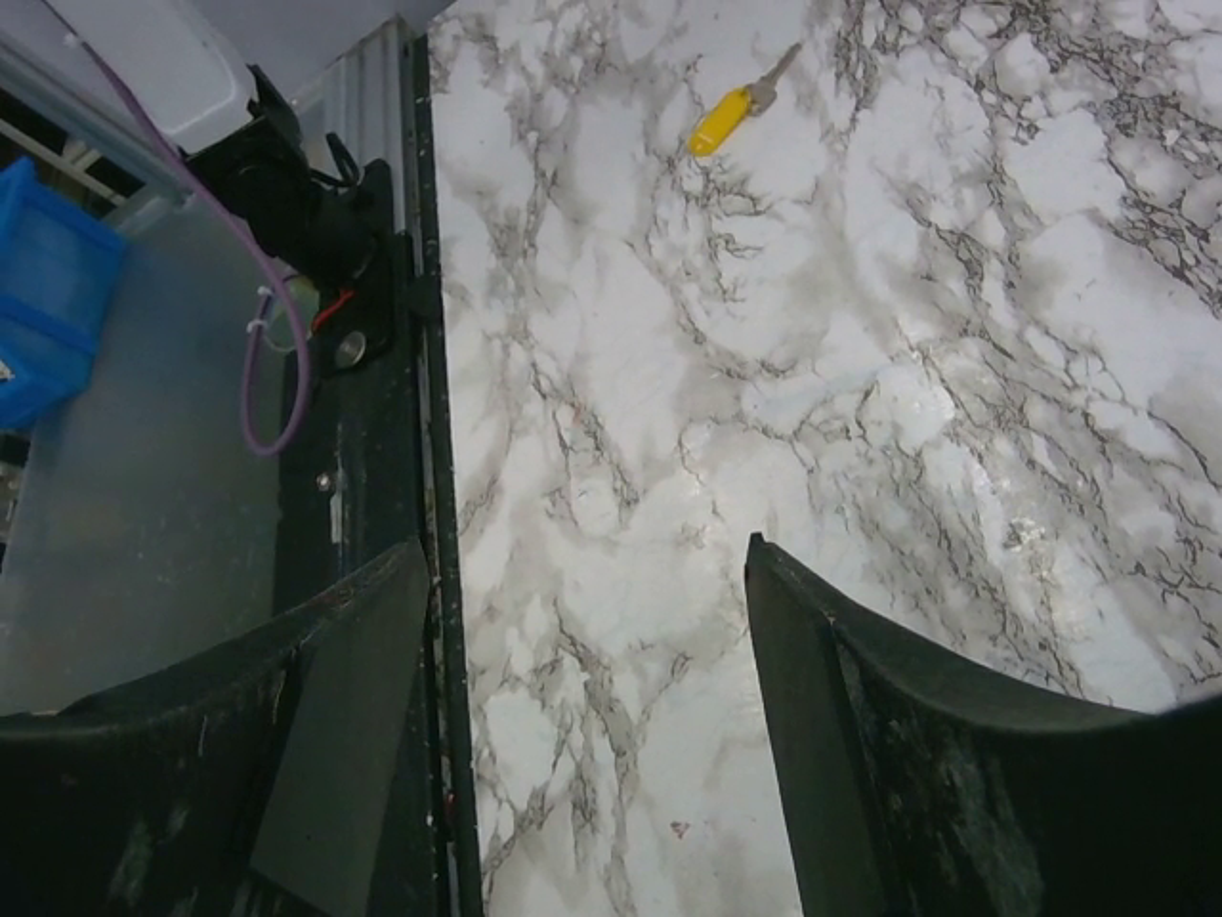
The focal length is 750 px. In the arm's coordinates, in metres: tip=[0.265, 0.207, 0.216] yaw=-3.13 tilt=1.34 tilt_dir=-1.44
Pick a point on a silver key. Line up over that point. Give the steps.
Silver key: at (760, 90)
Going straight down, the gripper lands at: (825, 690)
Error right in the picture ≈ 0.010 m, ignoring height (the point only appears left of the landing spot because of the viewpoint)
Error up in the picture ≈ 0.345 m
Picture right, in the arm's axes = (cos(yaw), sin(yaw)) = (cos(-3.13), sin(-3.13)) = (-1.000, -0.012)
Picture up, in the arm's axes = (-sin(yaw), cos(yaw)) = (0.012, -1.000)
Move = error right · picture right + error up · picture up = 0.010 · (-1.000, -0.012) + 0.345 · (0.012, -1.000) = (-0.006, -0.345) m
New position = tip + move = (0.265, 0.207) + (-0.006, -0.345) = (0.259, -0.138) m
Distance to move = √((-0.006)² + (-0.345)²) = 0.345 m
Lined up before the move (within 0.02 m)? 0.345 ≥ 0.02, so no
